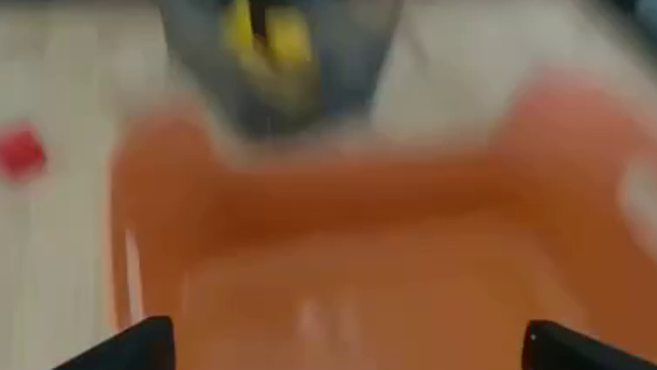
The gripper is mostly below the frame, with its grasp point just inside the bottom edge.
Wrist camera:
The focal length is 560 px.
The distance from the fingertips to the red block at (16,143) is 14.7 inches.
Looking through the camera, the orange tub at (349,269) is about 14.2 inches away.
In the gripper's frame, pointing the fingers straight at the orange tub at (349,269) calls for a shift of 1.0 inches to the right and 3.1 inches down.
